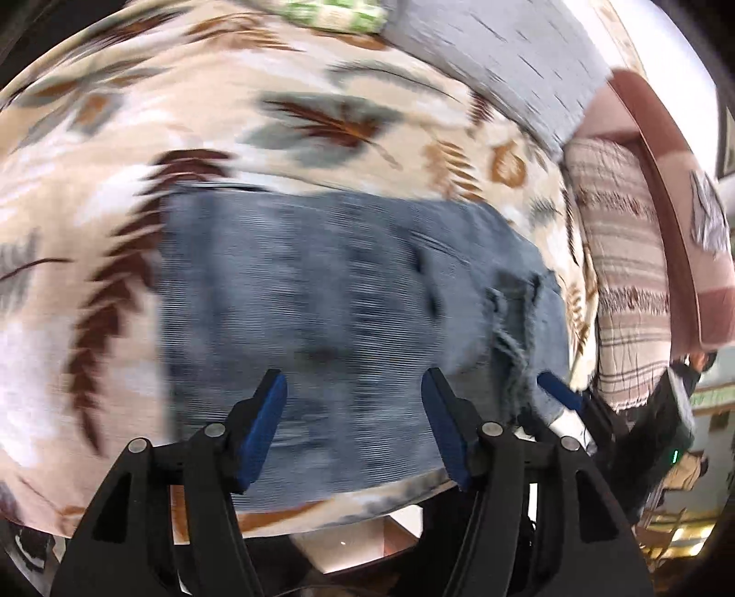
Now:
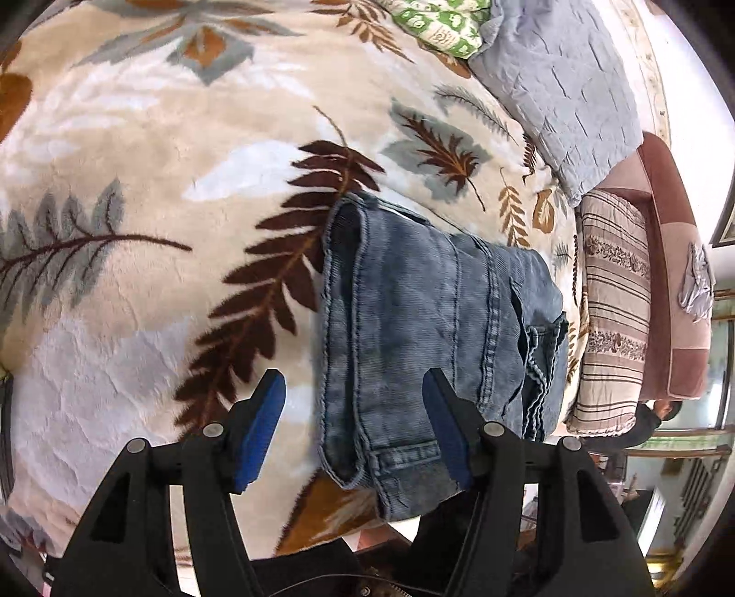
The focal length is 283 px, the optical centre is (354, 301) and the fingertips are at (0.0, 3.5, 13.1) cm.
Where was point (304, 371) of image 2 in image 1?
[149, 347]
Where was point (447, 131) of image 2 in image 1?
[332, 101]
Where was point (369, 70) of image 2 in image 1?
[236, 74]
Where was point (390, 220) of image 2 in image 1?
[205, 198]
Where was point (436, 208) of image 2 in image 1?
[305, 175]
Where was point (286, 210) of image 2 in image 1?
[137, 216]
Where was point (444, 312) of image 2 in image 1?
[279, 274]
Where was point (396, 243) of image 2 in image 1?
[205, 216]
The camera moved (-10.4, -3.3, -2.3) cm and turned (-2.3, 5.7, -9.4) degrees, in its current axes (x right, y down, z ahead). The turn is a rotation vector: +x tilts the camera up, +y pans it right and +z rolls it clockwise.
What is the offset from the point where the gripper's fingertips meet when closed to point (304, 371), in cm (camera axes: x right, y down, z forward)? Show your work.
Match in image 1: (149, 347)
Lens distortion: too large to triangulate
Estimated depth ~ 14.0 cm
Right of the camera = (x - centre x) * depth / focal length = (304 - 354) * 14.0 / 283 = -2.5 cm
Down from the camera = (y - centre y) * depth / focal length = (371 - 301) * 14.0 / 283 = 3.5 cm
From the fingertips = (right, down, depth) - fingertips = (-2.5, 3.5, 14.0) - (0.0, 3.5, 13.1) = (-2.5, 0.0, 0.9) cm
Is that point where the fingertips would close? maybe
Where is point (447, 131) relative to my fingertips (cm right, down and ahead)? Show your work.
Match in image 1: (332, 101)
Lens distortion: too large to triangulate
Estimated depth ~ 23.9 cm
Right of the camera ~ 9.5 cm
Down from the camera ~ -17.2 cm
From the fingertips = (right, down, depth) - fingertips = (9.5, -17.2, 23.9) - (0.0, 3.5, 13.1) = (9.5, -20.7, 10.8) cm
Is that point where the fingertips would close? no
